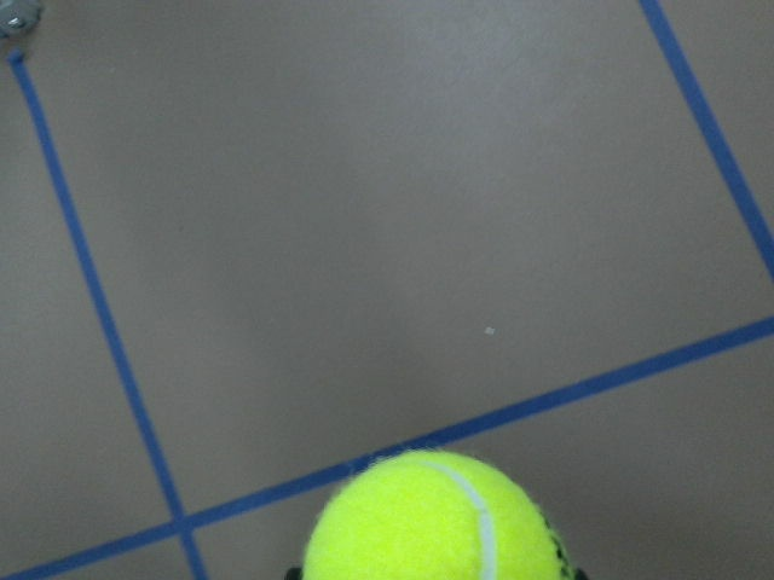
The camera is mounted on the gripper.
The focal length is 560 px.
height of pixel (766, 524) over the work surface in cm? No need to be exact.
0 centimeters
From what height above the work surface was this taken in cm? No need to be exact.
36 centimeters
